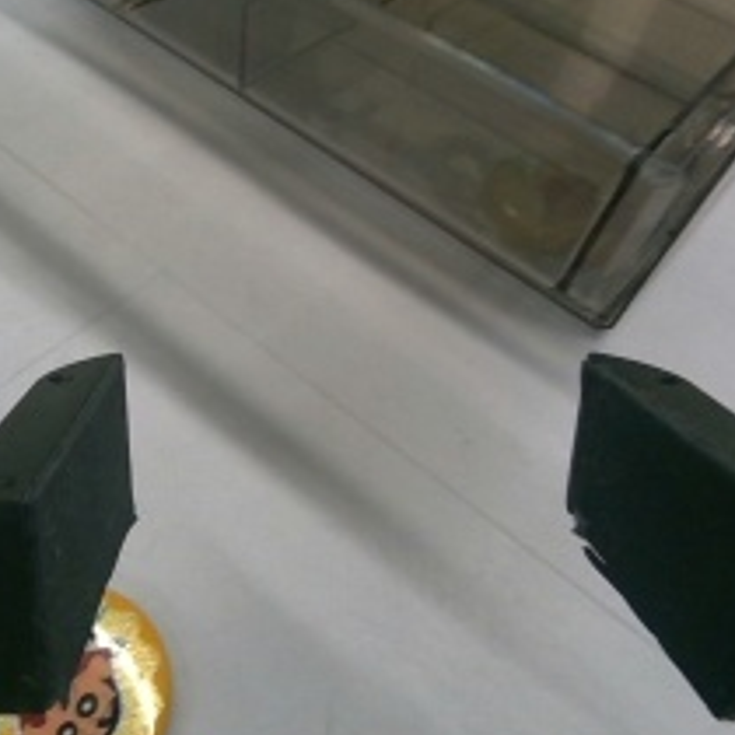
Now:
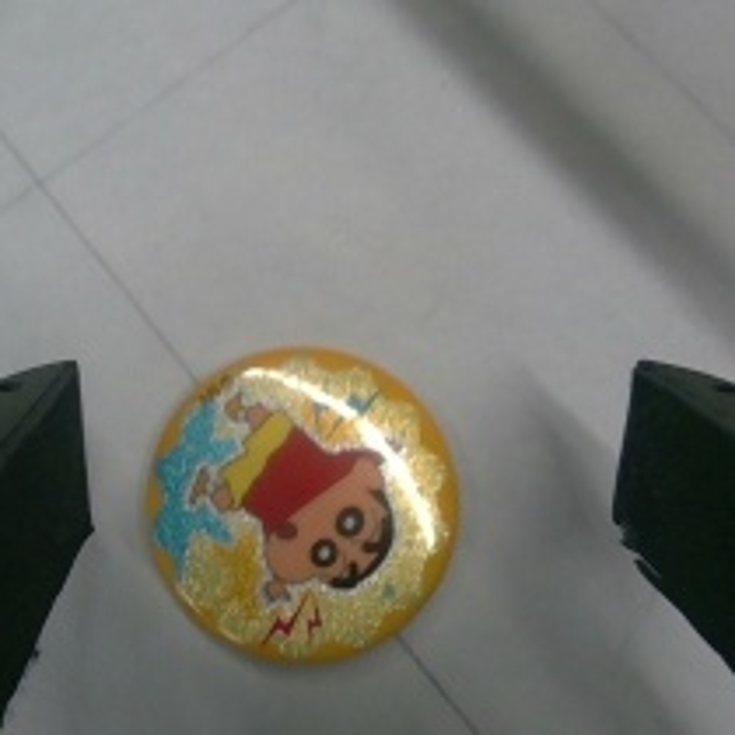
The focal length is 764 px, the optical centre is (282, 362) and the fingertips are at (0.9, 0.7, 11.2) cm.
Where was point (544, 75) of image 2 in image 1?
[220, 383]
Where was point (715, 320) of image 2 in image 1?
[352, 529]
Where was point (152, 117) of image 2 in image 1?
out of view
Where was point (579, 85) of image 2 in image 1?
[244, 387]
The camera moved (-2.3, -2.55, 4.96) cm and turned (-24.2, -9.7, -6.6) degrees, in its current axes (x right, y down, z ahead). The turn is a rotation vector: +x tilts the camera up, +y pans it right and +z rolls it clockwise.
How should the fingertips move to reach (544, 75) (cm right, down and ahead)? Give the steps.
Match in image 1: (220, 383)
Lens distortion: small
Corrected for the turn = (220, 383) rotated by (24.2, 9.7, 6.6) degrees = (369, 43)
Shift in x = 369 - 544 = -175 px
Pixels from centre = 369 - 282 = 87 px
Depth = (focal length * move right - pixels from centre * move ahead) / shift = (764 * (-2.3) - 87 * 4.96) / (-175) = (-1757.2 - 431.52) / (-175) = -2188.72 / (-175) = 12.5 cm
Right of the camera = (x - centre x) * depth / focal length = (544 - 282) * 12.5 / 764 = 4.3 cm
Down from the camera = (y - centre y) * depth / focal length = (75 - 362) * 12.5 / 764 = -4.7 cm
Offset = (right, down, depth) - fingertips = (4.3, -4.7, 12.5) - (0.9, 0.7, 11.2) = (3.4, -5.4, 1.3) cm
Is that point where the fingertips would close? no
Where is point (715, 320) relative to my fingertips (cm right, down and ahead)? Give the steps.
Match in image 1: (352, 529)
Lens distortion: small
Corrected for the turn = (352, 529) rotated by (24.2, 9.7, 6.6) degrees = (486, 216)
Shift in x = 486 - 715 = -229 px
Pixels from centre = 486 - 282 = 204 px
Depth = (focal length * move right - pixels from centre * move ahead) / shift = (764 * (-2.3) - 204 * 4.96) / (-229) = (-1757.2 - 1011.84) / (-229) = -2769.04 / (-229) = 12.1 cm
Right of the camera = (x - centre x) * depth / focal length = (715 - 282) * 12.1 / 764 = 6.9 cm
Down from the camera = (y - centre y) * depth / focal length = (320 - 362) * 12.1 / 764 = -0.7 cm
Offset = (right, down, depth) - fingertips = (6.9, -0.7, 12.1) - (0.9, 0.7, 11.2) = (6.0, -1.4, 0.9) cm
Is that point where the fingertips would close? no
